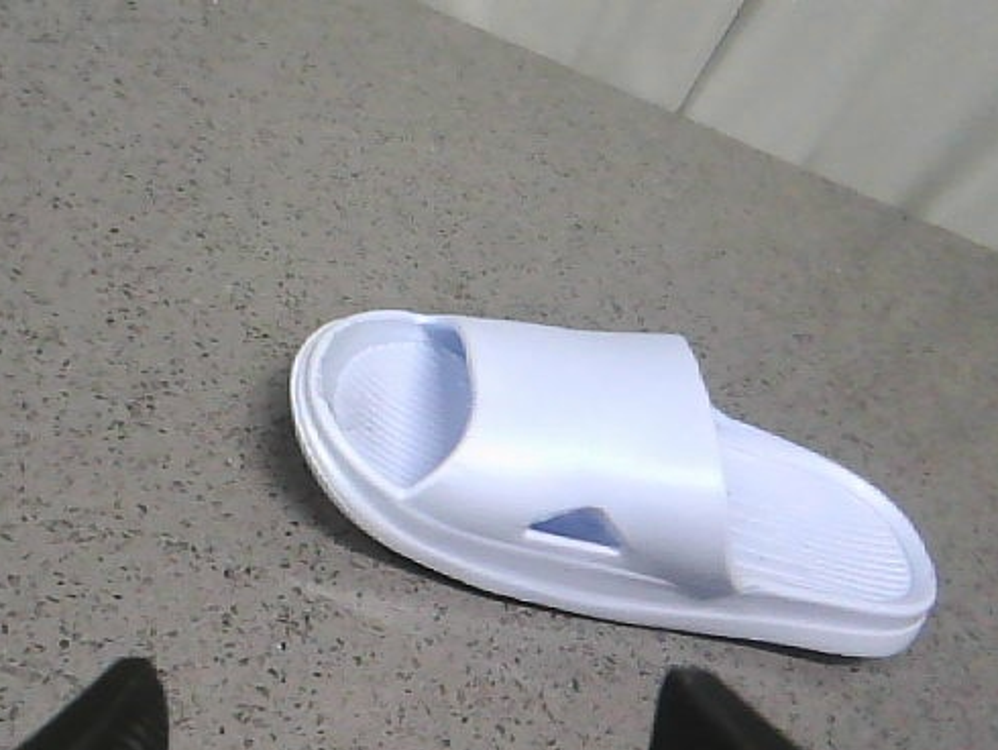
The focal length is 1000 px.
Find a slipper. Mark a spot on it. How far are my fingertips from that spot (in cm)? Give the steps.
Where the fingertips would meet: pixel (415, 734), depth ≈ 11.6 cm
Slipper: pixel (555, 467), depth ≈ 28.0 cm
Forward = object depth - fingertip depth = 28.0 - 11.6 = 16.4 cm
Right of the fingertips ≈ 3.8 cm
Down from the fingertips ≈ -2.8 cm
Straight-line distance = sqrt(forward^2 + right^2 + down^2) = sqrt(16.4^2 + 3.8^2 + (-2.8)^2) = 17.1 cm
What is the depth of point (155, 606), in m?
0.253
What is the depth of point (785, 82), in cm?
58.4
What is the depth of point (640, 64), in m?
0.576
